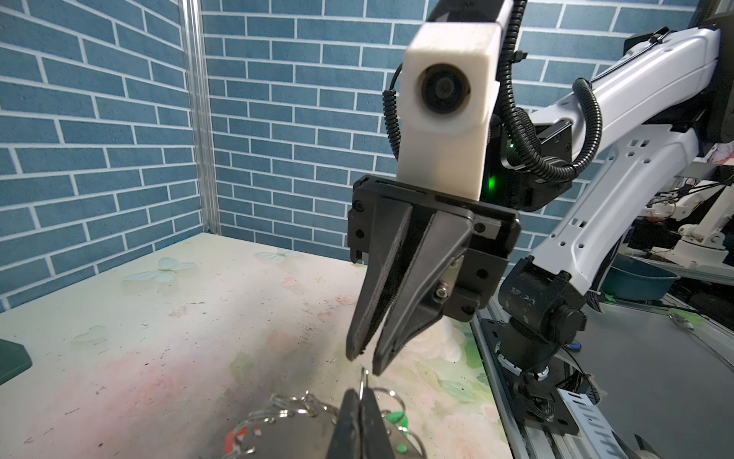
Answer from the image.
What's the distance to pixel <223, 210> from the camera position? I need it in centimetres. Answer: About 78.8 centimetres.
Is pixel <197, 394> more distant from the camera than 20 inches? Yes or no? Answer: No.
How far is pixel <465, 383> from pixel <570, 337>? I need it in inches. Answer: Estimated: 5.7 inches.
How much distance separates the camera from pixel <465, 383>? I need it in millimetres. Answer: Maybe 361 millimetres.
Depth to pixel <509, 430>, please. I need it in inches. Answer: The depth is 12.0 inches.
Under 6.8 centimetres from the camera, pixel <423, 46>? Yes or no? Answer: No.
